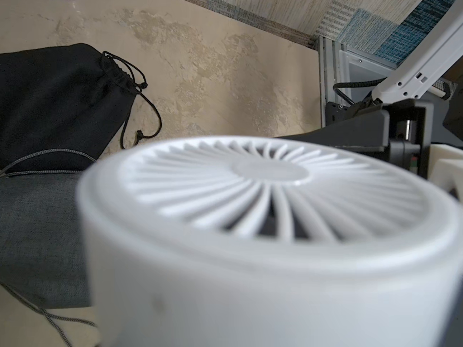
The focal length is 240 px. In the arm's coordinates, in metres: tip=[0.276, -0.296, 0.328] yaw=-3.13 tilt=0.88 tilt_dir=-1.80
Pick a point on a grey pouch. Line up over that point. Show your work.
Grey pouch: pixel (24, 216)
Spot straight below the gripper: (205, 291)
Offset right in the picture ~ -0.219 m
Offset up in the picture ~ 0.079 m
Picture right, in the arm's axes = (cos(yaw), sin(yaw)) = (cos(-3.13), sin(-3.13)) = (-1.000, -0.012)
Picture up, in the arm's axes = (-sin(yaw), cos(yaw)) = (0.012, -1.000)
Move = offset right * picture right + offset up * picture up = -0.219 * (-1.000, -0.012) + 0.079 * (0.012, -1.000) = (0.220, -0.076) m
Target = tip + move = (0.276, -0.296) + (0.220, -0.076) = (0.496, -0.372) m
Length of the move = sqrt(0.220**2 + (-0.076)**2) = 0.233 m
Lined up to begin with (within 0.02 m)? 0.233 >= 0.02, so no
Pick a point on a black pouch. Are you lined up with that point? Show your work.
Black pouch: pixel (20, 103)
Spot straight below the gripper: (205, 291)
Offset right in the picture ~ -0.250 m
Offset up in the picture ~ 0.205 m
Picture right, in the arm's axes = (cos(yaw), sin(yaw)) = (cos(-3.13), sin(-3.13)) = (-1.000, -0.012)
Picture up, in the arm's axes = (-sin(yaw), cos(yaw)) = (0.012, -1.000)
Move = offset right * picture right + offset up * picture up = -0.250 * (-1.000, -0.012) + 0.205 * (0.012, -1.000) = (0.252, -0.202) m
Target = tip + move = (0.276, -0.296) + (0.252, -0.202) = (0.528, -0.498) m
Length of the move = sqrt(0.252**2 + (-0.202)**2) = 0.323 m
Lined up (within 0.02 m)? 0.323 >= 0.02, so no
